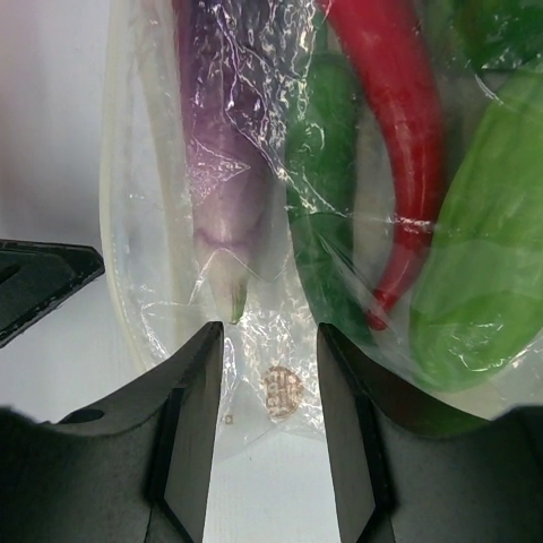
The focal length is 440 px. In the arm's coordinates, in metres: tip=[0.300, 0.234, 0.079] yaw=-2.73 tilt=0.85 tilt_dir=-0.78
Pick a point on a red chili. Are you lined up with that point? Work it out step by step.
Red chili: pixel (378, 31)
Going straight down, the gripper lands at: (313, 310)
Offset right in the picture: about 0.030 m
Offset up in the picture: about 0.105 m
Picture right, in the arm's axes = (cos(yaw), sin(yaw)) = (cos(-2.73), sin(-2.73)) = (-0.916, -0.400)
Picture up, in the arm's axes = (-sin(yaw), cos(yaw)) = (0.400, -0.916)
Move = offset right * picture right + offset up * picture up = 0.030 * (-0.916, -0.400) + 0.105 * (0.400, -0.916) = (0.015, -0.108) m
Target = tip + move = (0.300, 0.234) + (0.015, -0.108) = (0.315, 0.126) m
Length of the move = sqrt(0.015^2 + (-0.108)^2) = 0.109 m
Lined up (within 0.02 m)? 0.109 >= 0.02, so no
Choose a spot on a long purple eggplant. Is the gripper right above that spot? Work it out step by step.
Long purple eggplant: pixel (222, 106)
Going straight down, the gripper lands at: (313, 310)
Offset right in the picture: about -0.029 m
Offset up in the picture: about 0.084 m
Picture right, in the arm's axes = (cos(yaw), sin(yaw)) = (cos(-2.73), sin(-2.73)) = (-0.916, -0.400)
Picture up, in the arm's axes = (-sin(yaw), cos(yaw)) = (0.400, -0.916)
Move = offset right * picture right + offset up * picture up = -0.029 * (-0.916, -0.400) + 0.084 * (0.400, -0.916) = (0.060, -0.065) m
Target = tip + move = (0.300, 0.234) + (0.060, -0.065) = (0.360, 0.169) m
Length of the move = sqrt(0.060^2 + (-0.065)^2) = 0.088 m
Lined up (within 0.02 m)? 0.088 >= 0.02, so no
